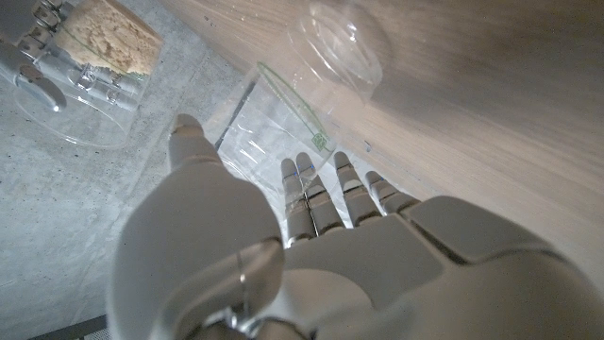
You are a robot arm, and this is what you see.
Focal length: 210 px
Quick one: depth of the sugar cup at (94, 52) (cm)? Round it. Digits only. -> 20
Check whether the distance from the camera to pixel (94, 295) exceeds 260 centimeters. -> No
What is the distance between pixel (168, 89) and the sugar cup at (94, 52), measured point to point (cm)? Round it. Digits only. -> 77
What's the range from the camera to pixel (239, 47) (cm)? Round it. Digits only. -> 44
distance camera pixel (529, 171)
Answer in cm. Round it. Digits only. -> 13
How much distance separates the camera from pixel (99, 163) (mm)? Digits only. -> 837
